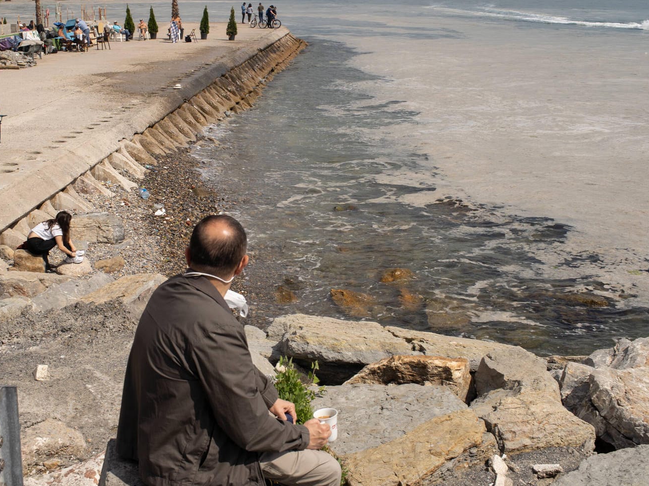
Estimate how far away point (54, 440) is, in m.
4.15
